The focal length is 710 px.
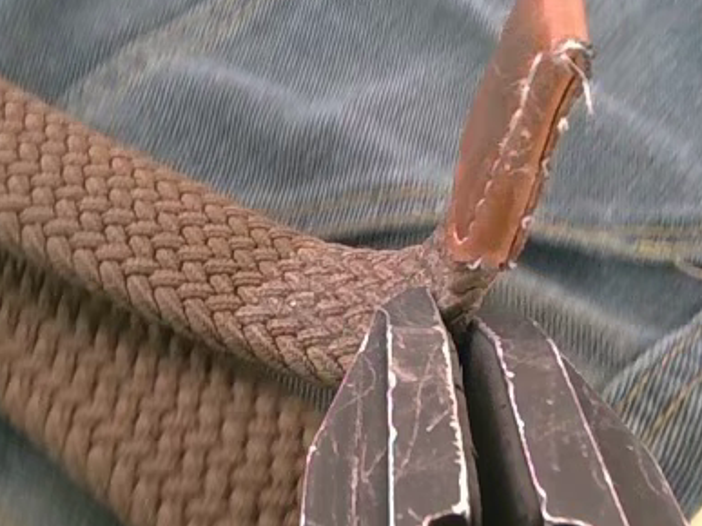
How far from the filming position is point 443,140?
6.01 inches

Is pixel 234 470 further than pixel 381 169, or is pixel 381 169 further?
pixel 381 169

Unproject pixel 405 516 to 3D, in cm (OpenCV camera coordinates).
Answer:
(0.4, 2.0, 5.8)

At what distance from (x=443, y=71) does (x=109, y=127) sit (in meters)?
0.07

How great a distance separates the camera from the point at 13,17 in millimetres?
163

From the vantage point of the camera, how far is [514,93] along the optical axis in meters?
0.07

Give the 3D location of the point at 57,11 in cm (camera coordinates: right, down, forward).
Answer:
(-6.7, -5.8, 16.6)

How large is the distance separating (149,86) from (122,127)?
12 mm

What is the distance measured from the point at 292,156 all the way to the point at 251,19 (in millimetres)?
44

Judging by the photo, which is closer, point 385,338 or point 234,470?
point 385,338

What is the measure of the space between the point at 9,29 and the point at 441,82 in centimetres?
9.7

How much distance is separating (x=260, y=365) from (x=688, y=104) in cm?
11.4

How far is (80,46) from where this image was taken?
0.16 meters

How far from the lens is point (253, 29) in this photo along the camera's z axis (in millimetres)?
168

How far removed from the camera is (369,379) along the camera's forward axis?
73 mm

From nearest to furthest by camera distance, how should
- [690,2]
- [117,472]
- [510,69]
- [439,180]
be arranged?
[510,69] → [117,472] → [439,180] → [690,2]

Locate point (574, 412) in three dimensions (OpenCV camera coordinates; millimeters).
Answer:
(22, 15, 69)

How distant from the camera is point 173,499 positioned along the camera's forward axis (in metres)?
0.10

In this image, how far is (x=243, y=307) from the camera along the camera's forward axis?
11.5 centimetres

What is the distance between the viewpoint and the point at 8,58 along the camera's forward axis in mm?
159

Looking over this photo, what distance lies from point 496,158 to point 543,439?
0.091ft

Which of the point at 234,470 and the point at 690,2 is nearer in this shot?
the point at 234,470

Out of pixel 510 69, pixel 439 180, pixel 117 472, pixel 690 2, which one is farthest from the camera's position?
pixel 690 2
